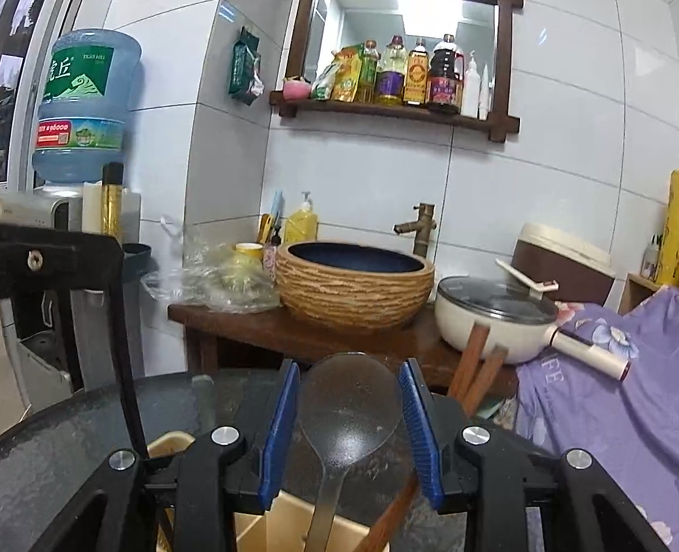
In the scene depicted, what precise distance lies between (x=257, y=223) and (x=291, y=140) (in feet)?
0.97

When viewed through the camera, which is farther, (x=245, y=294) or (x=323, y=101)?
(x=323, y=101)

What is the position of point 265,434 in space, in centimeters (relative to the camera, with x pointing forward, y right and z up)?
(8.1, -1.9, -4.0)

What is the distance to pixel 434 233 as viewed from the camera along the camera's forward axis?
104.9cm

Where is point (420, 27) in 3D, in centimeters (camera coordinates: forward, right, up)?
(92.2, 25.8, 80.3)

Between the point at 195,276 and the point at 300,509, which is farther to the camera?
the point at 195,276

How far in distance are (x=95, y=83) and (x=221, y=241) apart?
0.57 meters

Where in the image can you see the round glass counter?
(31, 469)

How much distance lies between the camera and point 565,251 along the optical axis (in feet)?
2.45

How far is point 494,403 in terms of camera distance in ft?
2.11

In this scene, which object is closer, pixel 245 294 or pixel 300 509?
pixel 300 509

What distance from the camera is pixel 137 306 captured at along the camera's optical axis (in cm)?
87.7

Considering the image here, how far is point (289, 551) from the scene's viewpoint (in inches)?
6.34

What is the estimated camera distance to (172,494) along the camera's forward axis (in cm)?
6.4

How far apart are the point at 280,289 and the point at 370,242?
1.298ft

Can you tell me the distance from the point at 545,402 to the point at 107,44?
1.23 metres

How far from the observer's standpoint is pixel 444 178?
1007 mm

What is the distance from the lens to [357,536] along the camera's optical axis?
0.14m
